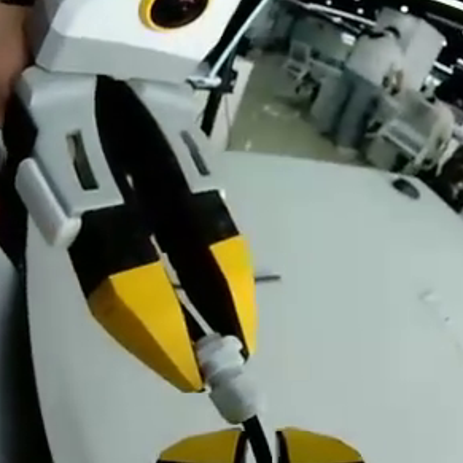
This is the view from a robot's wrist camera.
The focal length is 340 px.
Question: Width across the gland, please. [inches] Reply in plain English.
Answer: It's about 0.6 inches across.

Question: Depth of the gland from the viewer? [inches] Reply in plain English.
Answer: Estimated at 4.2 inches.

